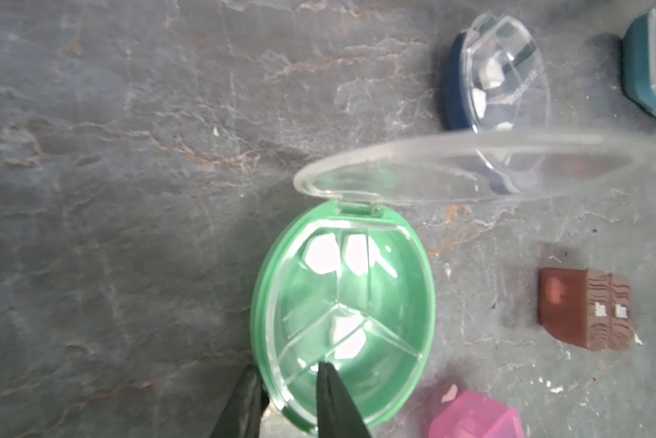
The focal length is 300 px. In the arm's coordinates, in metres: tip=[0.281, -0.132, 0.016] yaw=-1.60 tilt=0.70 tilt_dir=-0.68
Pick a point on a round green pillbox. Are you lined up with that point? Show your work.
Round green pillbox: at (344, 319)
Where the gripper would land, going straight down: (288, 373)
Error right in the picture ≈ 0.027 m
Error up in the picture ≈ 0.011 m
Picture right, in the arm's axes = (cos(yaw), sin(yaw)) = (cos(-1.60), sin(-1.60)) = (-0.029, -1.000)
Picture up, in the arm's axes = (-sin(yaw), cos(yaw)) = (1.000, -0.029)
Move = error right · picture right + error up · picture up = 0.027 · (-0.029, -1.000) + 0.011 · (1.000, -0.029) = (0.010, -0.027) m
Target = tip + move = (0.281, -0.132) + (0.010, -0.027) = (0.291, -0.159) m
Length of the move = √(0.010² + (-0.027)²) = 0.029 m
Lined up (within 0.02 m)? 0.029 ≥ 0.02, so no
